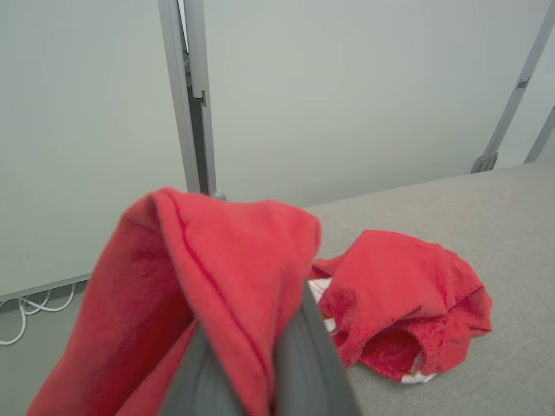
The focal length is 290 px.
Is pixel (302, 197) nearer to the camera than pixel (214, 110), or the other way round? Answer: Looks like pixel (214, 110).
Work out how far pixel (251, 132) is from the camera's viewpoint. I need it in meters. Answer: Maybe 0.671 m.
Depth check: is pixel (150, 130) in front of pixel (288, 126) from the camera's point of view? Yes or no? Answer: Yes.
